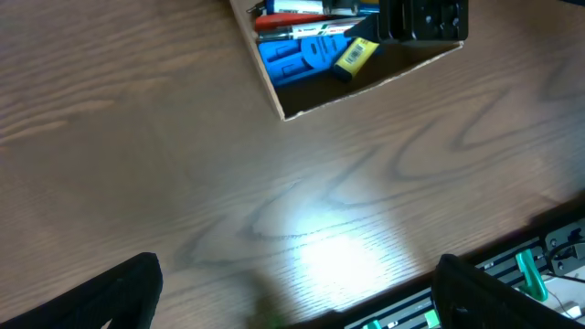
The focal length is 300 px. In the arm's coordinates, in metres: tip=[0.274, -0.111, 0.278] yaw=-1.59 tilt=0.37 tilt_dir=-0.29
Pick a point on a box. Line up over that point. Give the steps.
Box: at (307, 95)
Where the gripper would land: (270, 167)
Error right in the image ~ 0.046 m
Error up in the image ~ 0.092 m
Image right, in the arm's axes = (cos(yaw), sin(yaw)) = (cos(-1.59), sin(-1.59)) = (-0.019, -1.000)
Image up, in the arm's axes = (-sin(yaw), cos(yaw)) = (1.000, -0.019)
Move = error right * image right + error up * image up = 0.046 * (-0.019, -1.000) + 0.092 * (1.000, -0.019) = (0.091, -0.048) m
Goal = tip + move = (0.274, -0.111) + (0.091, -0.048) = (0.365, -0.159) m
Distance to move = sqrt(0.091**2 + (-0.048)**2) = 0.103 m
Lined up before moving (within 0.02 m)? 0.103 >= 0.02, so no
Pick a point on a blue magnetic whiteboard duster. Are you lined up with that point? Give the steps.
Blue magnetic whiteboard duster: at (295, 58)
Where the gripper would land: (270, 167)
Error right in the image ~ 0.028 m
Error up in the image ~ 0.131 m
Image right, in the arm's axes = (cos(yaw), sin(yaw)) = (cos(-1.59), sin(-1.59)) = (-0.019, -1.000)
Image up, in the arm's axes = (-sin(yaw), cos(yaw)) = (1.000, -0.019)
Move = error right * image right + error up * image up = 0.028 * (-0.019, -1.000) + 0.131 * (1.000, -0.019) = (0.130, -0.030) m
Goal = tip + move = (0.274, -0.111) + (0.130, -0.030) = (0.404, -0.141) m
Distance to move = sqrt(0.130**2 + (-0.030)**2) = 0.133 m
Lined up (within 0.02 m)? 0.133 >= 0.02, so no
